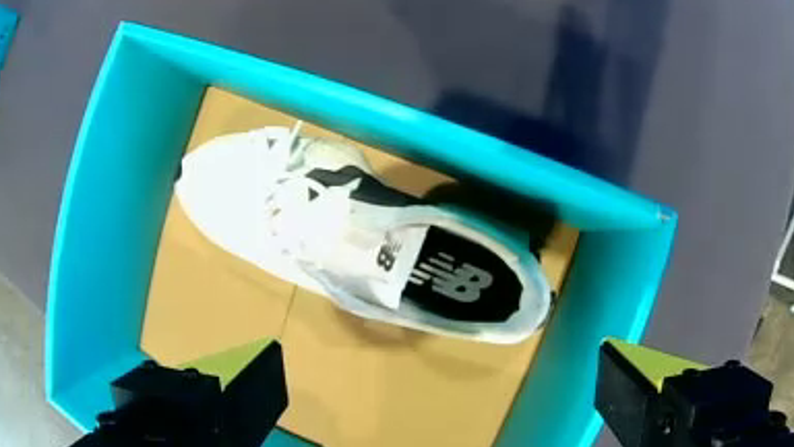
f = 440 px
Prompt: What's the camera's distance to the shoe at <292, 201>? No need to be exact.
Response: Around 27 cm.

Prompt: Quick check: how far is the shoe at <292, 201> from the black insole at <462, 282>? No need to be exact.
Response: About 13 cm apart.

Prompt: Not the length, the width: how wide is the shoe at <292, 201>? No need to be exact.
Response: Close to 8 cm.

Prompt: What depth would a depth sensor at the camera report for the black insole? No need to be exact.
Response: I'd say 30 cm.

